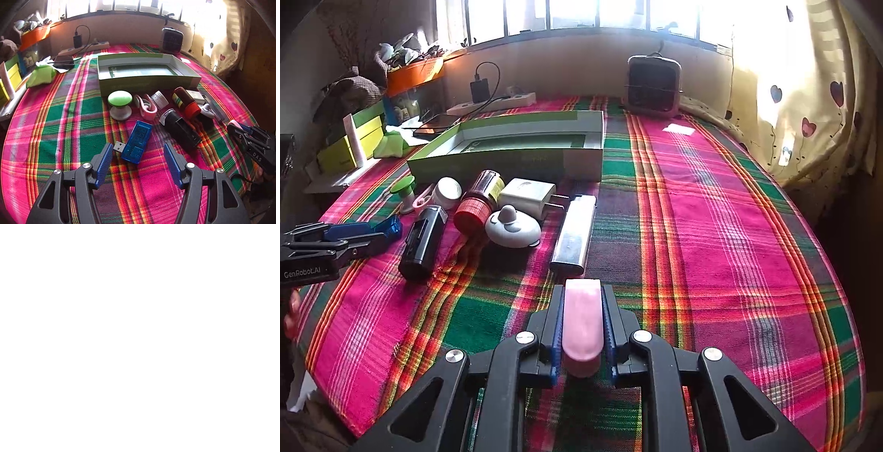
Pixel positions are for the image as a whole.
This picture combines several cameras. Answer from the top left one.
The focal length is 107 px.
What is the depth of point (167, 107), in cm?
18.7
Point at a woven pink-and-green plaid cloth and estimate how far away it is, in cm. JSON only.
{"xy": [72, 120], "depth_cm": 14.7}
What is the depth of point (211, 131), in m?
0.16
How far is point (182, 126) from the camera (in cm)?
13.4
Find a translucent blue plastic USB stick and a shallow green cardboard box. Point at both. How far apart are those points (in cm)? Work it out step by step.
Translucent blue plastic USB stick: pixel (136, 144), depth ≈ 12.1 cm
Shallow green cardboard box: pixel (146, 83), depth ≈ 19.1 cm
Difference across the image ≈ 9.7 cm
Depth difference = 19.1 - 12.1 = 7.0 cm
Total distance = √(difference across the image² + depth difference²) = √(9.7² + 7.0²) = 12.0 cm
